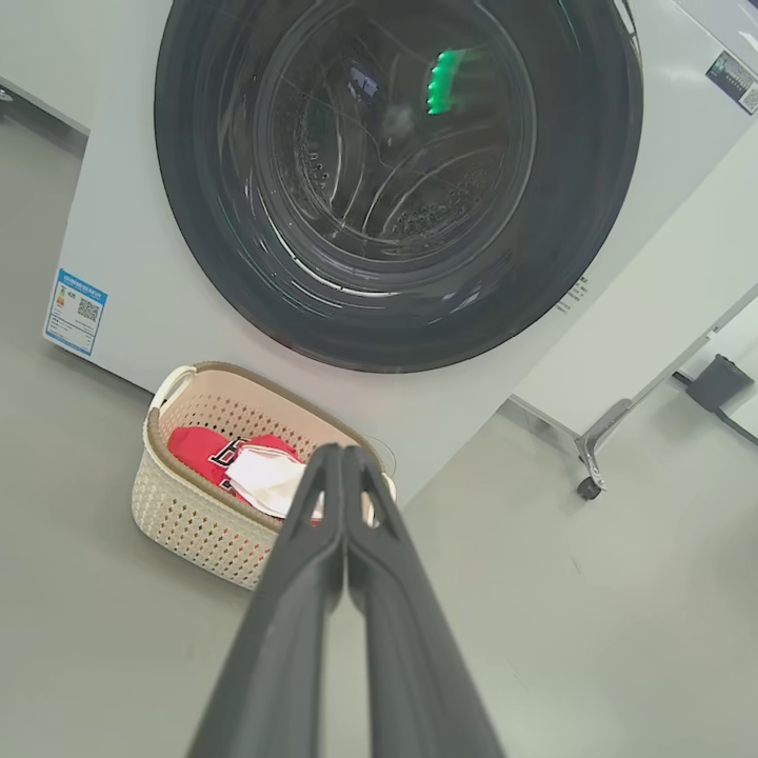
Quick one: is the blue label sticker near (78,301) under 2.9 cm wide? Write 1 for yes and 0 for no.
0
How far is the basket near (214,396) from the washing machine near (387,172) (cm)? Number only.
33.1
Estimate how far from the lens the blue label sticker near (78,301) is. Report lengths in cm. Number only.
63.4
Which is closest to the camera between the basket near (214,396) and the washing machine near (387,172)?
washing machine
